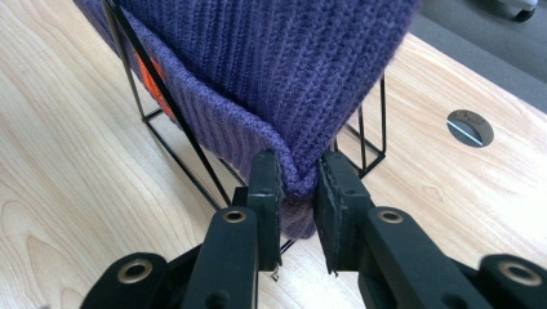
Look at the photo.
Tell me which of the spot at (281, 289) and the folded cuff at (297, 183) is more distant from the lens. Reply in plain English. Of the spot at (281, 289) and the folded cuff at (297, 183), the camera is farther from the spot at (281, 289).
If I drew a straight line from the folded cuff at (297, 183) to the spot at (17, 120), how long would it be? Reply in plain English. The segment joining the folded cuff at (297, 183) and the spot at (17, 120) has a length of 333mm.
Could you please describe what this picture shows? A black two-fingered gripper is pinching a purple ribbed knit item that rests on a black wire frame on a light wood-grain surface.
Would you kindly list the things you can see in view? Purple knit item, black wire frame, black gripper fingers, wood-grain tabletop, round hole in the tabletop
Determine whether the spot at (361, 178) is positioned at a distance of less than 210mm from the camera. no
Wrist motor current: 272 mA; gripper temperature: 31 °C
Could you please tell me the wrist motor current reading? 272 mA
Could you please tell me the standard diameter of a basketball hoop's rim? 18 inches (about 46 cm)
